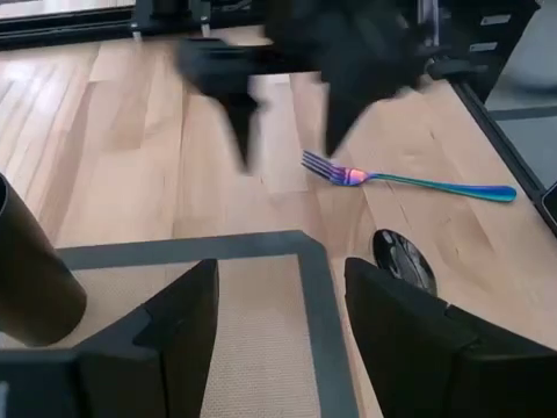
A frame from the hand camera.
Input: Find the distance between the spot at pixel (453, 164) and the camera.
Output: 0.402 metres or so.
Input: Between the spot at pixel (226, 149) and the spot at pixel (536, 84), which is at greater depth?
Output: It's the spot at pixel (536, 84).
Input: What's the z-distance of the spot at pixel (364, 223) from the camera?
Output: 0.352 metres, roughly.
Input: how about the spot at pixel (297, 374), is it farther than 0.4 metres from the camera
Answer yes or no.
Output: No
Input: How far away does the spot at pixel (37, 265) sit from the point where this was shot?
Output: 0.229 metres.
